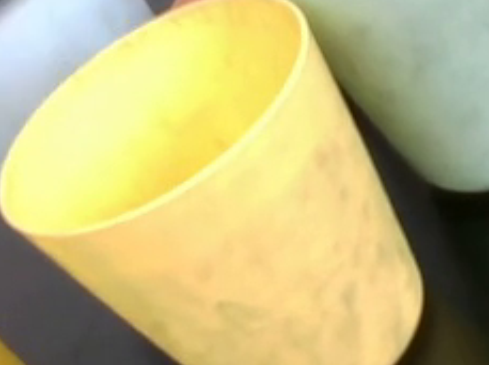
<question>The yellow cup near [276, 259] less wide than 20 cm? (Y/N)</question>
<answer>Y</answer>
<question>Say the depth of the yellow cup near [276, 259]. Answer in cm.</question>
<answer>Roughly 27.8 cm.</answer>
